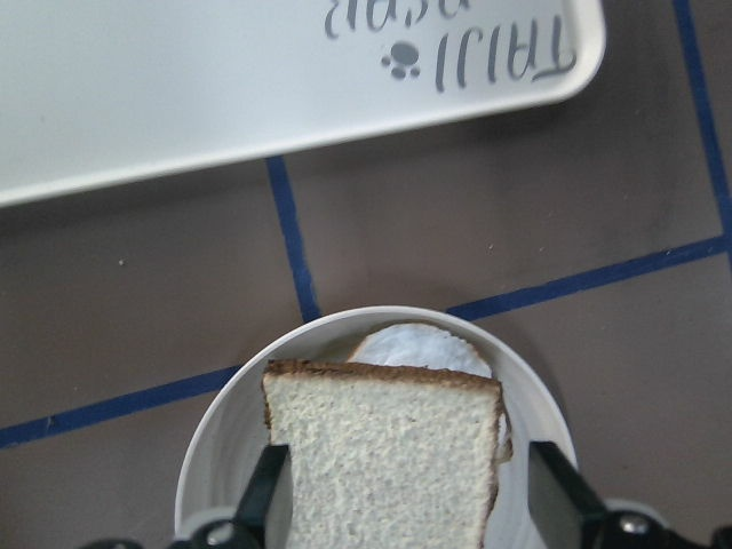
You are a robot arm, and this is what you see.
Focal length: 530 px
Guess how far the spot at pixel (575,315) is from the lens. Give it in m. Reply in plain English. That's 0.30 m.
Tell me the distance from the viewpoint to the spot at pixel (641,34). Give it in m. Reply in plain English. About 0.30 m.
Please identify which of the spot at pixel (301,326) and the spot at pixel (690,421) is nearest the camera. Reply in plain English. The spot at pixel (301,326) is in front.
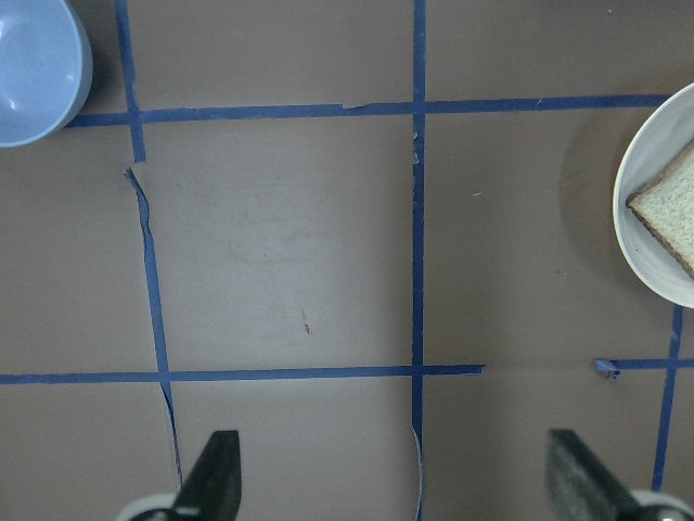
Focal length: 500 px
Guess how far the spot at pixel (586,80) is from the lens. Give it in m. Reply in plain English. That's 0.42 m.
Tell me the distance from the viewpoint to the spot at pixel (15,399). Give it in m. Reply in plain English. About 0.48 m.
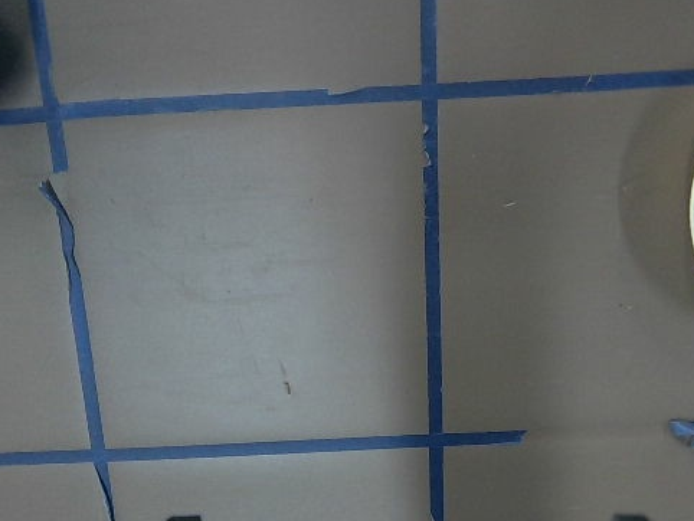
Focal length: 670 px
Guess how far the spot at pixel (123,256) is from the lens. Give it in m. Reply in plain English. That's 0.45 m.
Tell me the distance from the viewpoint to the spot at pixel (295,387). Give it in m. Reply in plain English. About 0.46 m.
